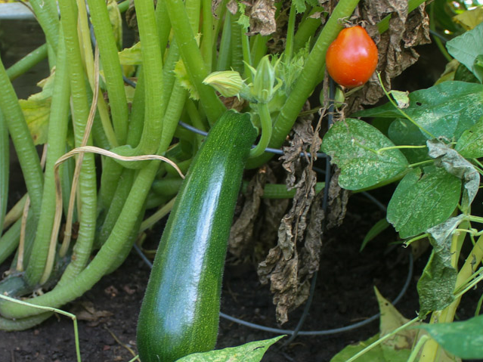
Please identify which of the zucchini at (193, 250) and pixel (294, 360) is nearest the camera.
The zucchini at (193, 250).
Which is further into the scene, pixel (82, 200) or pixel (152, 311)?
Pixel (82, 200).
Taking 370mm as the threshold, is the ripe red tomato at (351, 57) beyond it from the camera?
Yes.
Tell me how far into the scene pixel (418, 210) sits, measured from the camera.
703mm.
